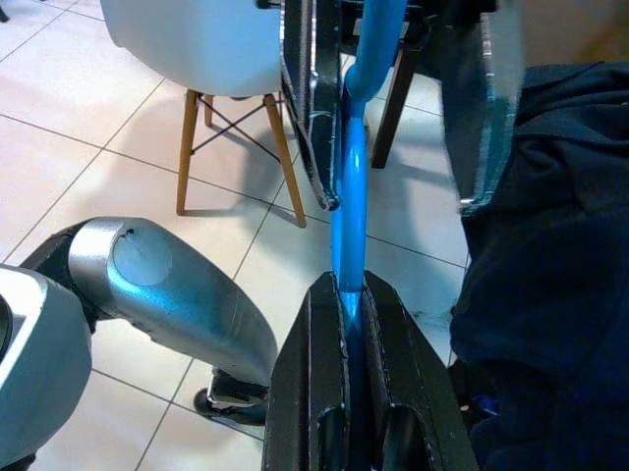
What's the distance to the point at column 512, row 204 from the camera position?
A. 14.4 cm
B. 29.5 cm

B

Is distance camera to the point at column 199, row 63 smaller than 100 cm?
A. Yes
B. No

A

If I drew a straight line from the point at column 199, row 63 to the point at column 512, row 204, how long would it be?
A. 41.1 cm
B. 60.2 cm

B

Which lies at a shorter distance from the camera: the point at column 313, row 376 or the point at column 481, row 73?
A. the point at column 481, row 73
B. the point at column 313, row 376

B

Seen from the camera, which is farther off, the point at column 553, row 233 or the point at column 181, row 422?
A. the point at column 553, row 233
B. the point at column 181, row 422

B

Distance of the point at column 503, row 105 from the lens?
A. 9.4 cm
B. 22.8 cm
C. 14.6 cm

A

